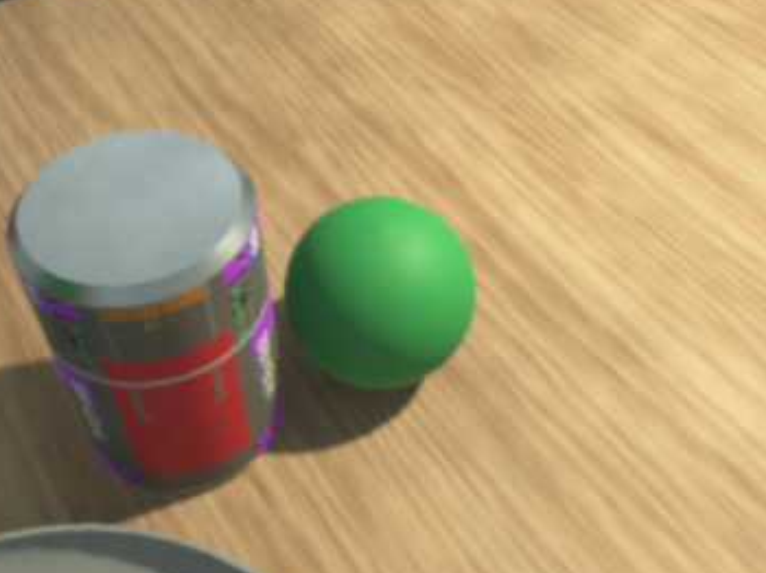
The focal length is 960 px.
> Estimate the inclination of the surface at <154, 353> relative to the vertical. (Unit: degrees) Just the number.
0
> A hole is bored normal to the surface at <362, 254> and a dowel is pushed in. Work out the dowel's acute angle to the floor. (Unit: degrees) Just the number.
68
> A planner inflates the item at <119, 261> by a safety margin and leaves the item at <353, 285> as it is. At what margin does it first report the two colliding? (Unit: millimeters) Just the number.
6
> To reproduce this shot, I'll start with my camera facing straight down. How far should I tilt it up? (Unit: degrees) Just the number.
41
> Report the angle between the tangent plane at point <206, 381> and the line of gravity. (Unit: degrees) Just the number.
0
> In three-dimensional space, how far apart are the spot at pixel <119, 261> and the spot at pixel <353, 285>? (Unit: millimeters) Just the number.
85
